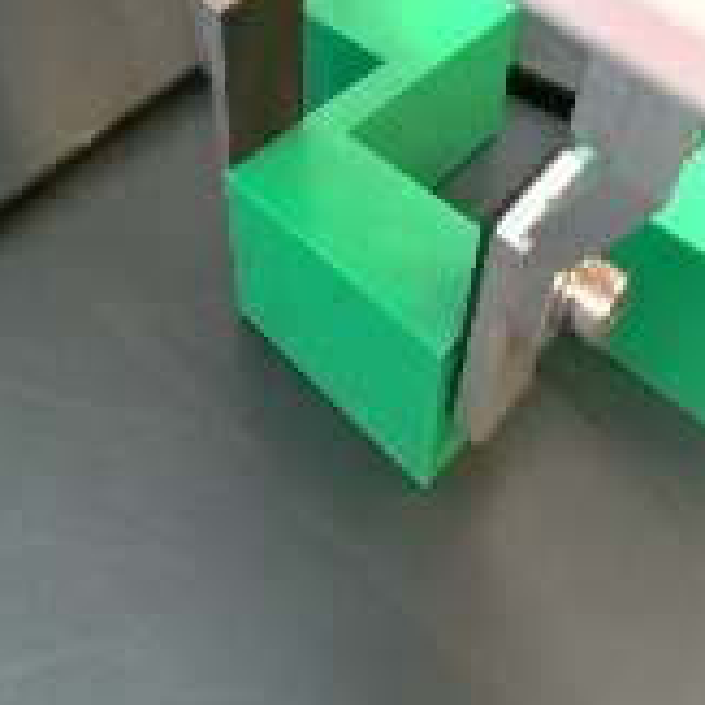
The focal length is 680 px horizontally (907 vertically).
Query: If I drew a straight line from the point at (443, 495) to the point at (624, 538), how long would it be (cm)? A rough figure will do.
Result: 4 centimetres
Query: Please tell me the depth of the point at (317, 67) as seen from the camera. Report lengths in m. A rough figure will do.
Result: 0.22 metres
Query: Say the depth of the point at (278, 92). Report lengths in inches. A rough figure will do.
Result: 7 inches
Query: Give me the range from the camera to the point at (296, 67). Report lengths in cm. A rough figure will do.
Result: 17 centimetres
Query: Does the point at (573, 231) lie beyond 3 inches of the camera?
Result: Yep
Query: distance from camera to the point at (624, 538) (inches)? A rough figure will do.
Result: 5 inches
